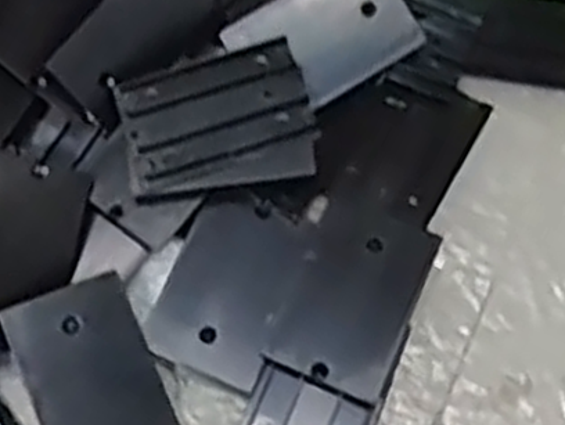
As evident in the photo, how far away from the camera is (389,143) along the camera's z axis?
34.2 centimetres

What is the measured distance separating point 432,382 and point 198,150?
3.78 inches

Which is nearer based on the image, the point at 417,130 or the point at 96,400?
the point at 96,400

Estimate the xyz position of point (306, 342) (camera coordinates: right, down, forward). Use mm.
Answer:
(7, 37, 311)

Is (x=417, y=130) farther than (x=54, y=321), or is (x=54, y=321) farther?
(x=417, y=130)

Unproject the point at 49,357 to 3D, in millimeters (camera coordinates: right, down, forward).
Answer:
(-66, 41, 302)

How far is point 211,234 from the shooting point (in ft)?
1.056

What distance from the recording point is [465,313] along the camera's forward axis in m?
0.324

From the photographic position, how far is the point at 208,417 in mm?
311

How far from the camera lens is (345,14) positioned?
333 mm

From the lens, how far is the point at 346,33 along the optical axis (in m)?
0.333

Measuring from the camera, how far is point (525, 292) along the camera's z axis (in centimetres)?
32.6

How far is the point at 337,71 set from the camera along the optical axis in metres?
0.332

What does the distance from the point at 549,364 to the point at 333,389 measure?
65mm

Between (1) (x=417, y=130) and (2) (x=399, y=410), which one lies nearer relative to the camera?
(2) (x=399, y=410)

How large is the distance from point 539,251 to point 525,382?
0.136 feet

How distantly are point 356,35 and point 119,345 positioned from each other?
0.120m

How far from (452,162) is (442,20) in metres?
0.052

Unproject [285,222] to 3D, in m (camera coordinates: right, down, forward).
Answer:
(0.001, 0.003, 0.326)

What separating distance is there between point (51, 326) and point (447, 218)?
0.125 meters

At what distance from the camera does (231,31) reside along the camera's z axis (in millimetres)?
331
